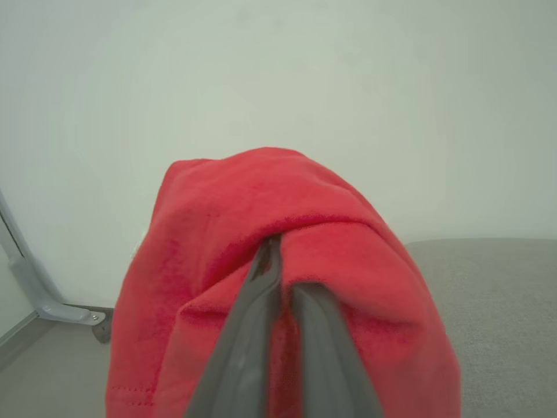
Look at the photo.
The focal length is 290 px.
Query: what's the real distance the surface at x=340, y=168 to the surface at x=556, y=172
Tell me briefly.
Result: Best guess: 35.6 centimetres.
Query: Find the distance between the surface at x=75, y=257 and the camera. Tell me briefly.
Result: Looks like 76.0 centimetres.
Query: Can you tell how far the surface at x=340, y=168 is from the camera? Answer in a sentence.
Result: The camera is 51.0 centimetres from the surface at x=340, y=168.
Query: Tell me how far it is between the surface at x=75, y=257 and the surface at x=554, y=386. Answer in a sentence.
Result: That's roughly 95.2 centimetres.
